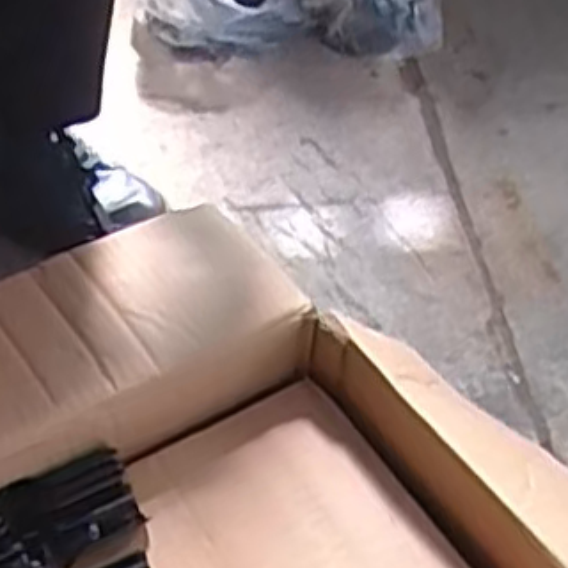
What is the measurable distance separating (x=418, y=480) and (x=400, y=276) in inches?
11.64

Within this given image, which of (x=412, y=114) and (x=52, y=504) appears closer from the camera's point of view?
(x=52, y=504)

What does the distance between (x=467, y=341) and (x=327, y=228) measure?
0.17 metres

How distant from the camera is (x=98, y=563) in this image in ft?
2.09

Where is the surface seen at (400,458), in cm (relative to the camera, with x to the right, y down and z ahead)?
(7.8, 11.7, 69.4)

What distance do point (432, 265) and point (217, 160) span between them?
24.3cm

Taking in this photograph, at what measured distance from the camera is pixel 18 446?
24.97 inches

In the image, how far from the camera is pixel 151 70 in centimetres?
113.2

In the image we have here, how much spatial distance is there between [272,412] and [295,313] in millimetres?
72

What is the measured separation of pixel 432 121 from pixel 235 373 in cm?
48.8

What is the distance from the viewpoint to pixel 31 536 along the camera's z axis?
2.122ft

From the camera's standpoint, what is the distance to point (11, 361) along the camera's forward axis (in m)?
0.68

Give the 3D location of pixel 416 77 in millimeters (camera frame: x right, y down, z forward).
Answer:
(146, -228, 1163)

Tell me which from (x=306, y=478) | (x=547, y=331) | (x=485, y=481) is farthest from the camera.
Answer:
(x=547, y=331)

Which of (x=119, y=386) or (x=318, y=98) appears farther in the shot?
(x=318, y=98)

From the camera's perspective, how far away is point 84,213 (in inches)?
36.47

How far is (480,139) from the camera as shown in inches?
42.39

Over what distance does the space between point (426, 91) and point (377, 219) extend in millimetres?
217

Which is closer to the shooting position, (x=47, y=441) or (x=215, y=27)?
(x=47, y=441)

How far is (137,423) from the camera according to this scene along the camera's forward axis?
0.68 meters

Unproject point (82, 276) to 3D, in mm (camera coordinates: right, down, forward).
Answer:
(-137, -5, 716)

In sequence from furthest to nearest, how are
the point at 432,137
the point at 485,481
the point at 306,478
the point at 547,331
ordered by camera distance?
the point at 432,137 > the point at 547,331 > the point at 306,478 > the point at 485,481

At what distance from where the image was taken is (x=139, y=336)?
0.70m
